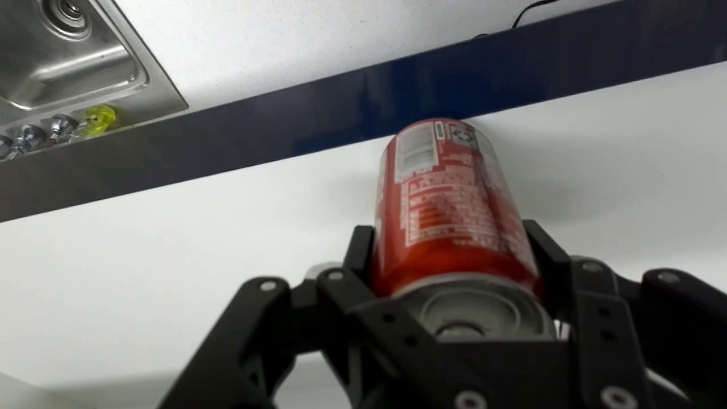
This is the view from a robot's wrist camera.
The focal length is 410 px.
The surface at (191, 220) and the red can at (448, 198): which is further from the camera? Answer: the surface at (191, 220)
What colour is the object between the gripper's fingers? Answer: It is mostly red.
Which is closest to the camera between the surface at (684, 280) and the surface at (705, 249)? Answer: the surface at (684, 280)
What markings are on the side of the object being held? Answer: A barcode and pale printed text
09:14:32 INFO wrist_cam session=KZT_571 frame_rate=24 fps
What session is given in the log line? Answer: The session is KZT_571.
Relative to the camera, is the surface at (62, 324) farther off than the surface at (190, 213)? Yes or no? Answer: yes
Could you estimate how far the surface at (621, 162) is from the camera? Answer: roughly 216 mm
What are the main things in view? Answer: Drink can, black gripper, metal sink, taps
